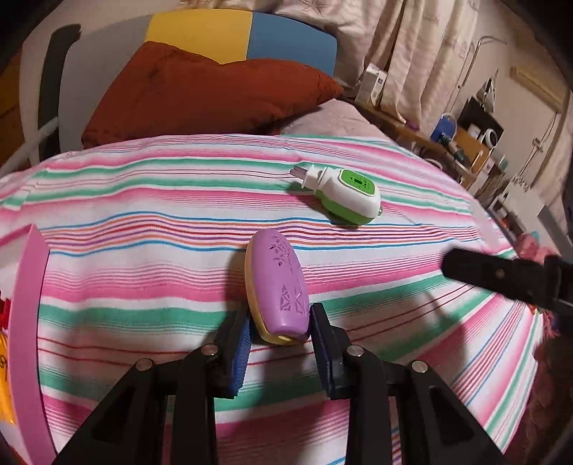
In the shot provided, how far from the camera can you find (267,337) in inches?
4.05

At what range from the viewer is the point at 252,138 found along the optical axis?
0.297 meters

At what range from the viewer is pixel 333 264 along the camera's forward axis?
6.84 inches

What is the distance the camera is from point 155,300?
0.374ft

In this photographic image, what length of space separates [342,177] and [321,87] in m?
0.370

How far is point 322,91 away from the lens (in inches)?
16.05

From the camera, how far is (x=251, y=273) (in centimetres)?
11.6

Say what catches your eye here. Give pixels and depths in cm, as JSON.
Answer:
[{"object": "striped bed", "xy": [143, 214], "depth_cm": 15.1}, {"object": "purple oval case", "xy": [279, 282], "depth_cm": 11.2}]

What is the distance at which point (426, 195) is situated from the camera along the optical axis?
0.343 m

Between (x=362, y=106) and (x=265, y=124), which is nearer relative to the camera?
(x=265, y=124)

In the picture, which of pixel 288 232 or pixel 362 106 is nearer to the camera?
pixel 288 232

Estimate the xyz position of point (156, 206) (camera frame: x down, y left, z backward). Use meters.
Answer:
(-0.036, 0.105, -0.160)

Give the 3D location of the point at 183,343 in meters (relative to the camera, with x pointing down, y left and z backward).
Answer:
(0.051, 0.054, -0.104)

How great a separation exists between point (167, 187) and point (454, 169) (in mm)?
2010

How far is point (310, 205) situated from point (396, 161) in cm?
32.4

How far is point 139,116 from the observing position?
276 mm

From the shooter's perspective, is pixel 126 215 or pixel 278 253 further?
pixel 126 215

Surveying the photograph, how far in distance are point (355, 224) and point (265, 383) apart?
0.174 m
